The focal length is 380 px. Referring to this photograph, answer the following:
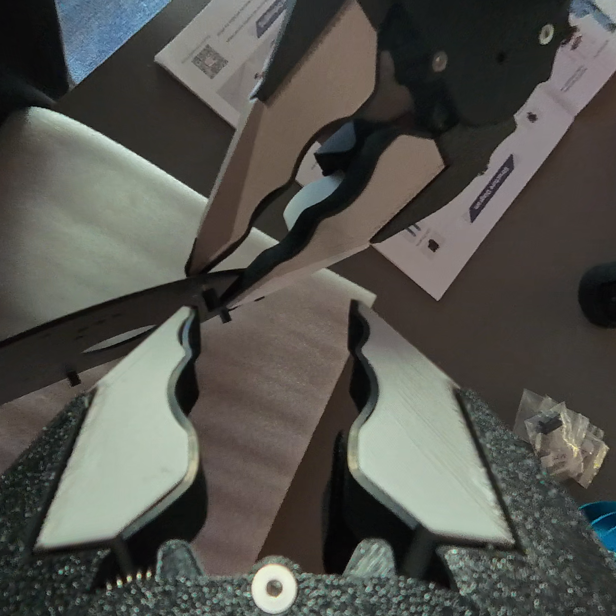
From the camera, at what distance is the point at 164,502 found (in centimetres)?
6.2

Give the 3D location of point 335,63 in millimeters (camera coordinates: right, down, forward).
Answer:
(8, -76, 132)

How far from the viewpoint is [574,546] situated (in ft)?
0.20

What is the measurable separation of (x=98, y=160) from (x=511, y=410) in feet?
1.21

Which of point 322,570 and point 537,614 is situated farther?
point 322,570

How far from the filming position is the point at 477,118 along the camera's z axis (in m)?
0.15

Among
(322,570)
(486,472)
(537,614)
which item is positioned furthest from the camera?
(322,570)

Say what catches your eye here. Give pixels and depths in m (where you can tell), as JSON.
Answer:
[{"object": "thin black plate", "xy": [30, 356]}, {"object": "printed leaflet", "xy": [553, 126], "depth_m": 0.365}]

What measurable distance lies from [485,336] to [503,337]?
0.02 meters

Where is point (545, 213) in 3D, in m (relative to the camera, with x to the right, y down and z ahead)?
(0.199, -0.077, 0.354)

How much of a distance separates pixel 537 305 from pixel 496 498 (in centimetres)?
31.6

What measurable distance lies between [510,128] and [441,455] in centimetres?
14.4

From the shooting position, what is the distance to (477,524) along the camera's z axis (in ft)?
0.20

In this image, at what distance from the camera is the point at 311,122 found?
0.14m

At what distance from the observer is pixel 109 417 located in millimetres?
78

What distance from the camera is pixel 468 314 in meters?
0.32

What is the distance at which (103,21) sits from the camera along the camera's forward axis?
1.42 m
